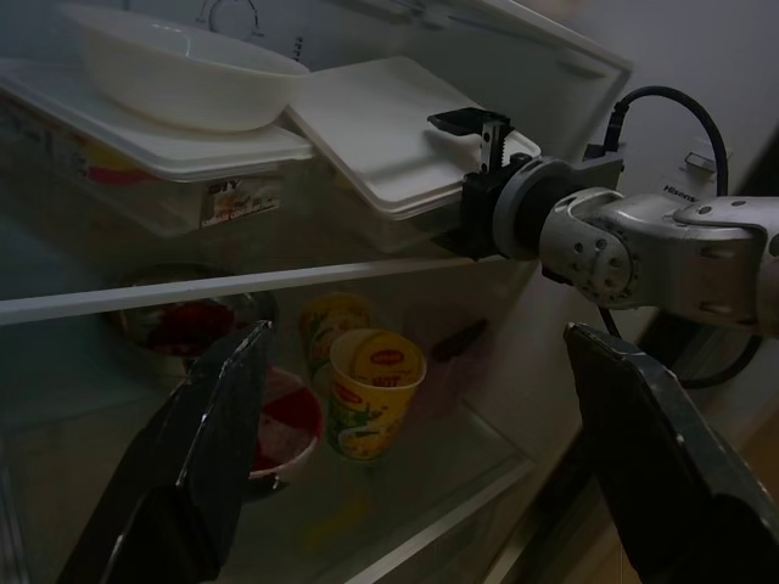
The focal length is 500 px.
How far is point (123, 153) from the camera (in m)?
0.284
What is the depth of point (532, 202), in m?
0.299
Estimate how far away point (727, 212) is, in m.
0.219
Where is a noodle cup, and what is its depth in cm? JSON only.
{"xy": [374, 388], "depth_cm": 40.5}
